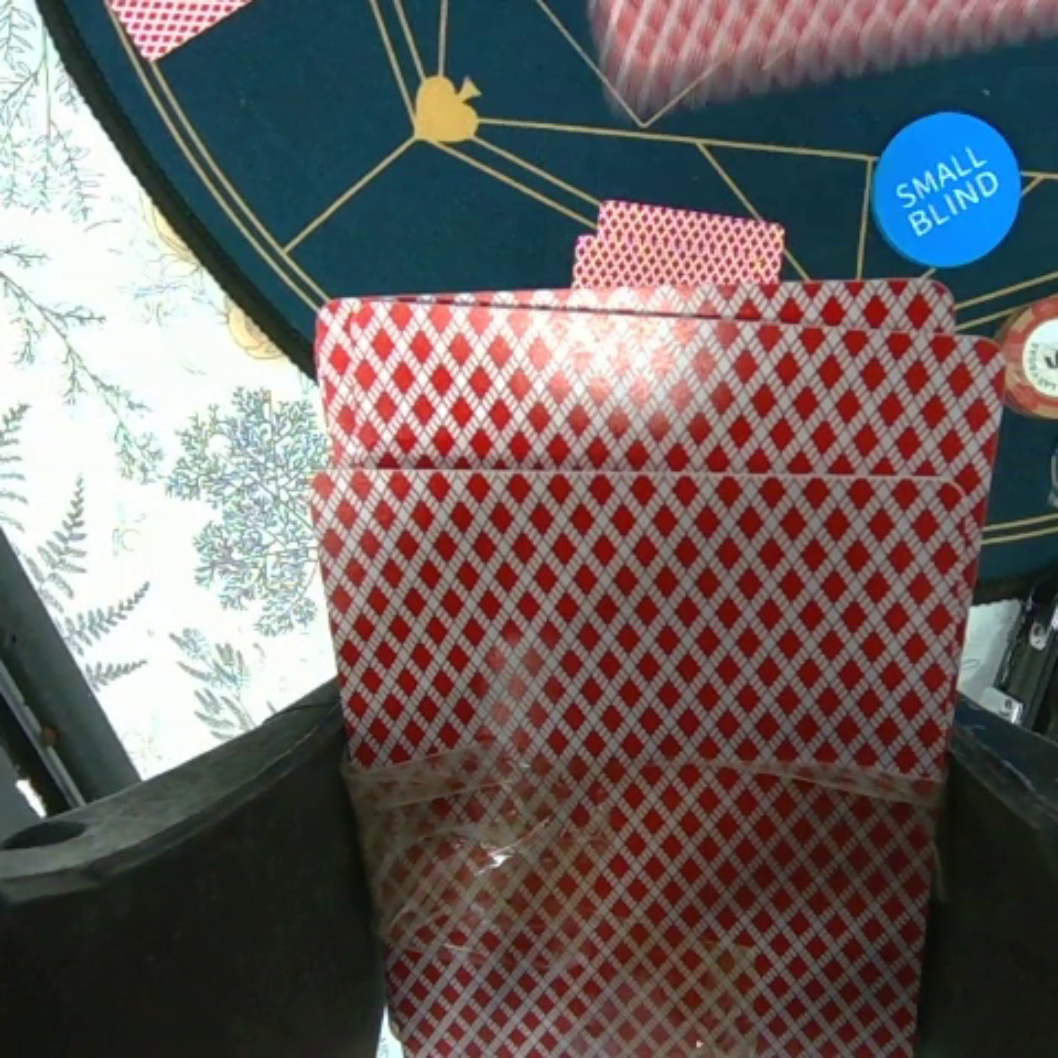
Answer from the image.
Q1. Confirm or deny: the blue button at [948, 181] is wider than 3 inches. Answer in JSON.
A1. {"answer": false}

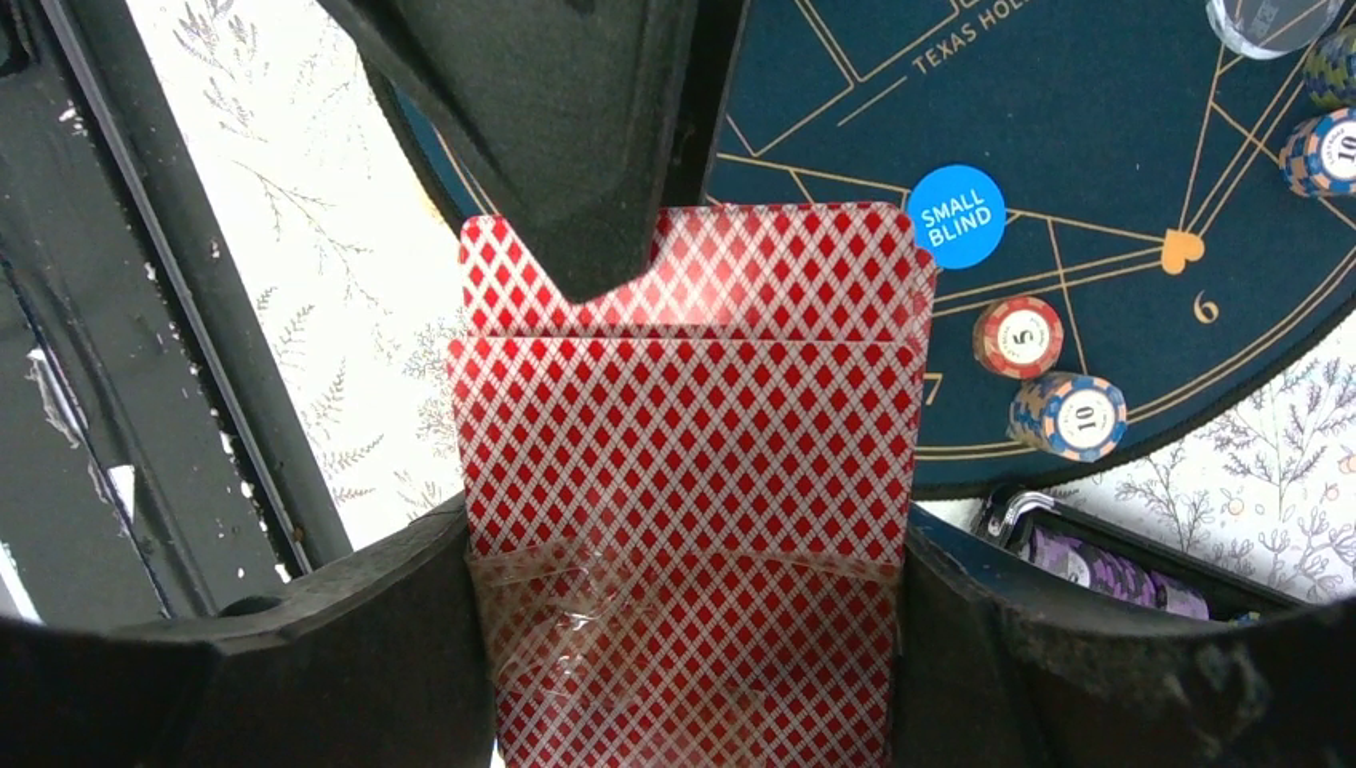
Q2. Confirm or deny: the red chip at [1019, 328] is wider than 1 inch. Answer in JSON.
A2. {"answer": true}

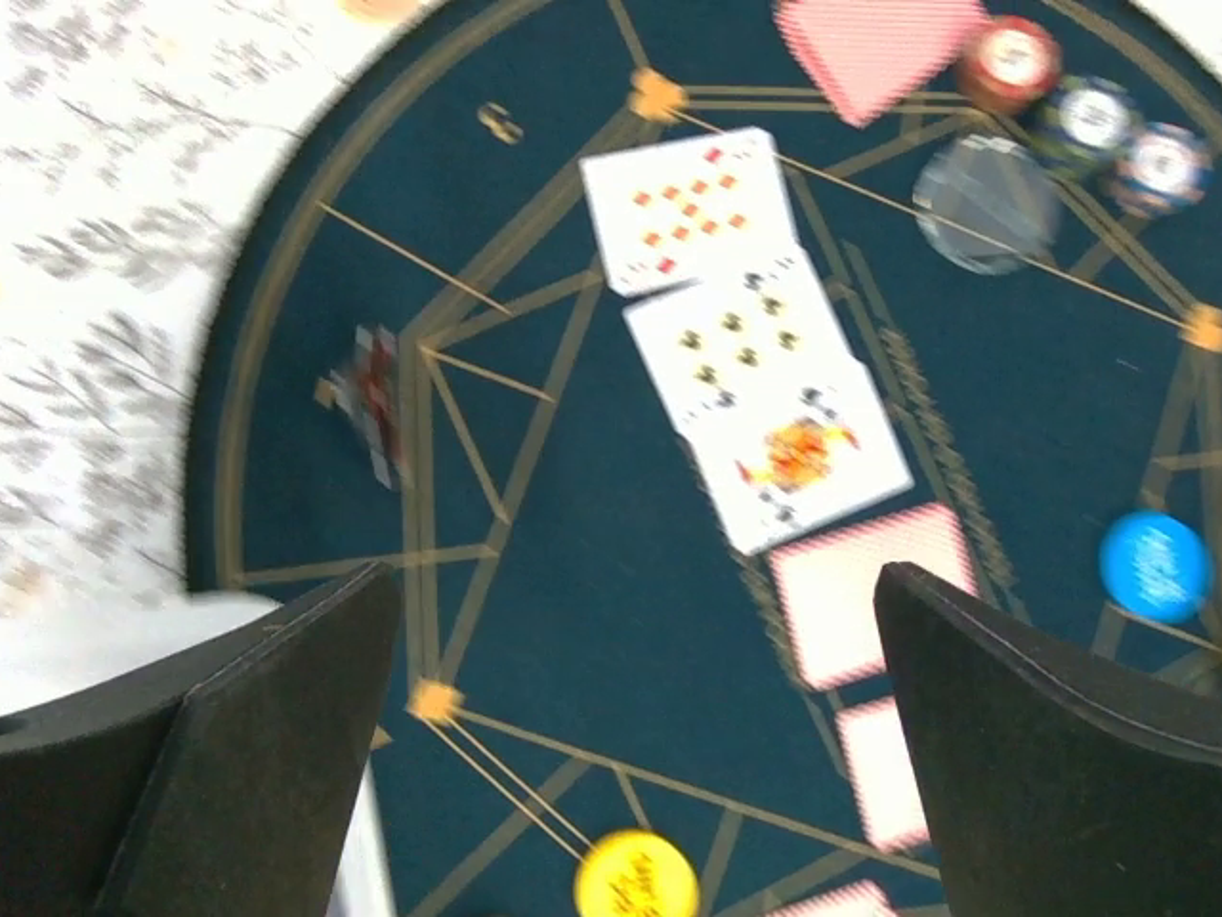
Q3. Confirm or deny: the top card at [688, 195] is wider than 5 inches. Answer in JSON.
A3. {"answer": false}

